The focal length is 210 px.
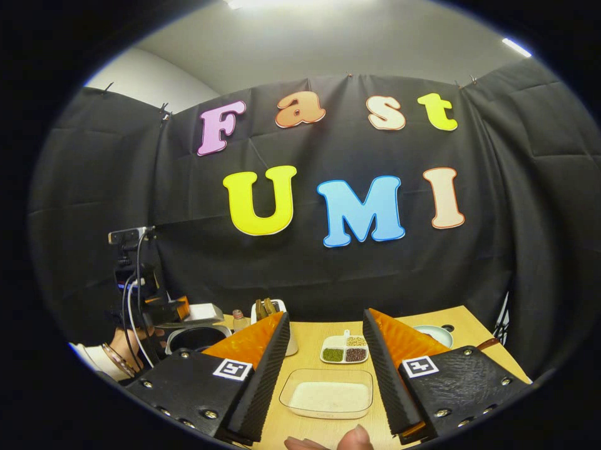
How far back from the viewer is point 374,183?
79.8 centimetres

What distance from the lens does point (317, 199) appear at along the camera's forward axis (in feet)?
2.745

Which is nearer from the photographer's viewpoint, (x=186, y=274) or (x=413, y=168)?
(x=413, y=168)

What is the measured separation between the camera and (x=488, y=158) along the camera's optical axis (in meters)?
0.626

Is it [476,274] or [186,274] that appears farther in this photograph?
[186,274]

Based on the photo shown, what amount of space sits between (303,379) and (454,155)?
121.4 centimetres

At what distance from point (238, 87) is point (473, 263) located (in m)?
3.267

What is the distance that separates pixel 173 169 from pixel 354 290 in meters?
1.120

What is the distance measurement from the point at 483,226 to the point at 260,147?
44.87 inches

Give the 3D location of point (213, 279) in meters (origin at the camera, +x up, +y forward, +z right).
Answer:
(-0.300, 0.921, -0.440)

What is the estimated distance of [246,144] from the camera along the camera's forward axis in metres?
0.860

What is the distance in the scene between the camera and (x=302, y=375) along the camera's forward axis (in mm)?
472

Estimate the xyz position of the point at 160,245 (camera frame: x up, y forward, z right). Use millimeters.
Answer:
(-118, 883, -746)

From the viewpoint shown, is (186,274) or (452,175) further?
(186,274)

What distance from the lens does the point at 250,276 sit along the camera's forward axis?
2.954ft

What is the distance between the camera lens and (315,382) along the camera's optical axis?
0.431 m

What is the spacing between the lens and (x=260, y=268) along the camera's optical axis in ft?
2.928

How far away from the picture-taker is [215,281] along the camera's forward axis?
3.021 feet

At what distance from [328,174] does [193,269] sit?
82.7cm

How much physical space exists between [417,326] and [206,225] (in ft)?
3.329

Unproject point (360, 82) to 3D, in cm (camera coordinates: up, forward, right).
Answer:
(87.3, 79.2, 28.5)
